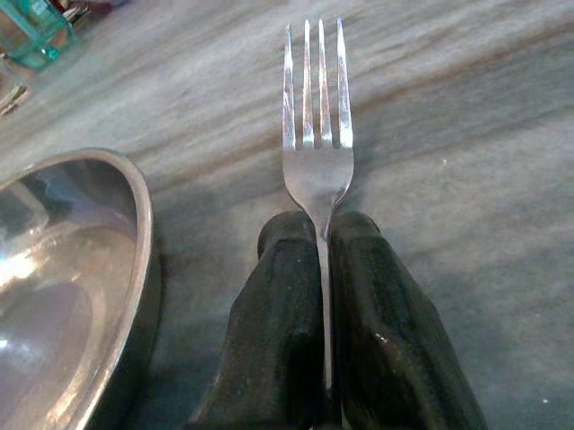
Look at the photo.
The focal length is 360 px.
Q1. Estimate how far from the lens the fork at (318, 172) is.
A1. 0.125 m

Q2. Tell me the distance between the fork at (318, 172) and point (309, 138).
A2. 0.018 m

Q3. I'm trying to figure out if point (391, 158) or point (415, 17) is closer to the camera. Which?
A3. Point (391, 158)

